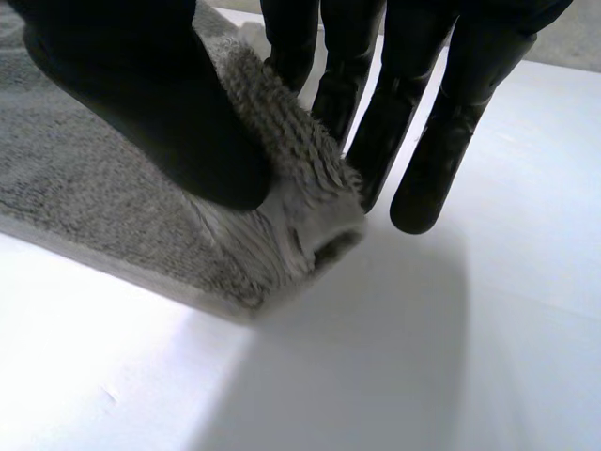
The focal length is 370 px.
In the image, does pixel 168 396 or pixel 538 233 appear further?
pixel 538 233

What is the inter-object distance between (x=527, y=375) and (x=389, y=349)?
1.99 inches

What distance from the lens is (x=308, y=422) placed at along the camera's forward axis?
0.112 m

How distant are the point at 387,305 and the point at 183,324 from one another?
0.257 feet

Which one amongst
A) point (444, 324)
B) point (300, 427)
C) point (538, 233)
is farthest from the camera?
point (538, 233)

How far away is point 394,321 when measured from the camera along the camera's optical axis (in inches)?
5.61

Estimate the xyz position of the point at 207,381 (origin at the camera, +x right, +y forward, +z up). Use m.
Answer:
(-0.029, 0.119, -0.052)

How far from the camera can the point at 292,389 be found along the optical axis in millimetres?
119

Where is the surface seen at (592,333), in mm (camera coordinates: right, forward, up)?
(121, 150, -45)

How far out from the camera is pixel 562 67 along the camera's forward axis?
54.7 cm

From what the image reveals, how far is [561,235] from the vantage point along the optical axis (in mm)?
199

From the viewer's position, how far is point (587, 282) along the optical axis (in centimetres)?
17.3

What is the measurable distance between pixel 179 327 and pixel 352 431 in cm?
6.7

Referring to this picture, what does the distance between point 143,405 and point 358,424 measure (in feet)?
0.218

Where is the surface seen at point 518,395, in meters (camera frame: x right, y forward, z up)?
(0.076, 0.126, -0.059)

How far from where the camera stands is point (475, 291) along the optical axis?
15.9 cm

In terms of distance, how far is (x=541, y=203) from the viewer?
0.221m

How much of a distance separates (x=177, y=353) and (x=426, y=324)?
93mm

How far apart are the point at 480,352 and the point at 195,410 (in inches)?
4.03

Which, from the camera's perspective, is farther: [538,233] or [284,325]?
[538,233]

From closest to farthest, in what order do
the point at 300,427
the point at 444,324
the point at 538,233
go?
1. the point at 300,427
2. the point at 444,324
3. the point at 538,233

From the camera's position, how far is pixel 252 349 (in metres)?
0.128
